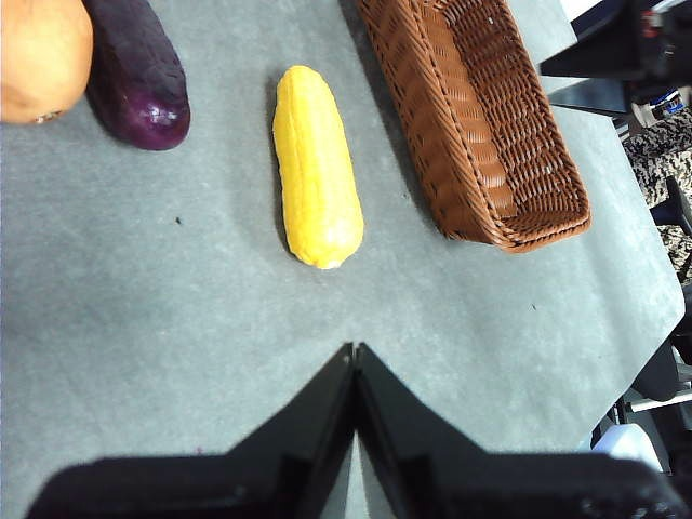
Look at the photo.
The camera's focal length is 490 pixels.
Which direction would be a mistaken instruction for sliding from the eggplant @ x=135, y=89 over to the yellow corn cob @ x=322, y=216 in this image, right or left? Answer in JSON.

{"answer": "left"}

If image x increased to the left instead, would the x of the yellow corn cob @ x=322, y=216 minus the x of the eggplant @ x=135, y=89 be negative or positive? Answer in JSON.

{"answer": "negative"}

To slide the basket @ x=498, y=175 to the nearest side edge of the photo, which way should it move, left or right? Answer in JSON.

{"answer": "right"}

